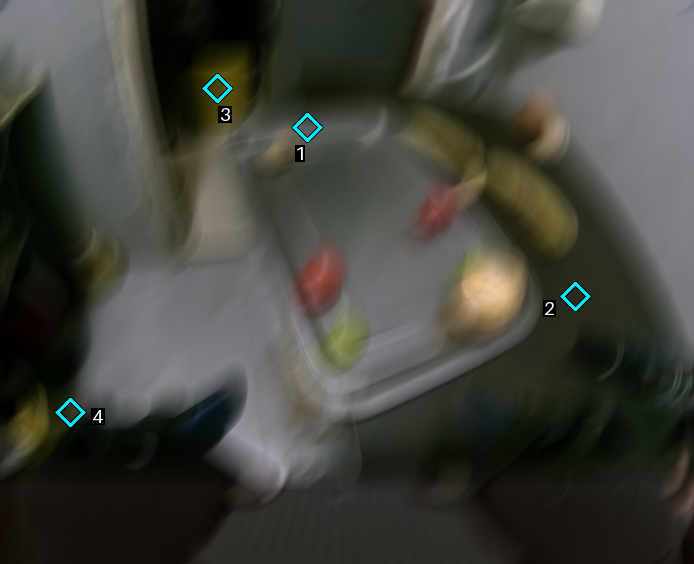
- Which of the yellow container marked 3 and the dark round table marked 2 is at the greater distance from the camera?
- The yellow container
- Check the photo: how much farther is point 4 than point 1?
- 0.394 m
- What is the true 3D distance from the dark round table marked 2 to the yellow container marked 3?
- 1.692 m
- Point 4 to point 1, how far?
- 1.087 m
